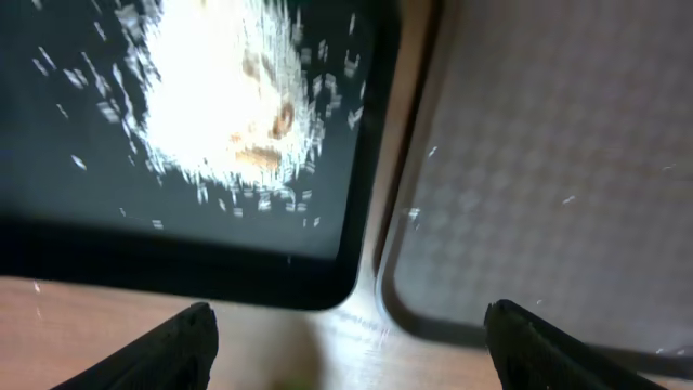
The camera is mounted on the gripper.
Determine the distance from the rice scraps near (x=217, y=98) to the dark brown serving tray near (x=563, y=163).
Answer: 8.9 inches
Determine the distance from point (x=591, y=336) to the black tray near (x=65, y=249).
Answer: 15.0 inches
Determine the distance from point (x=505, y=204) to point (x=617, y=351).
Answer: 6.3 inches
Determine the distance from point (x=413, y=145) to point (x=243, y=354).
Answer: 7.8 inches
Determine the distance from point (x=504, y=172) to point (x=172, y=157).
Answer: 8.5 inches
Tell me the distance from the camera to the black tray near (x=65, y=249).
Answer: 8.9 inches
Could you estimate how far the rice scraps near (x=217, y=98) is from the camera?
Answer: 8.2 inches
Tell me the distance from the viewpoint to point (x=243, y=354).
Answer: 10.4 inches
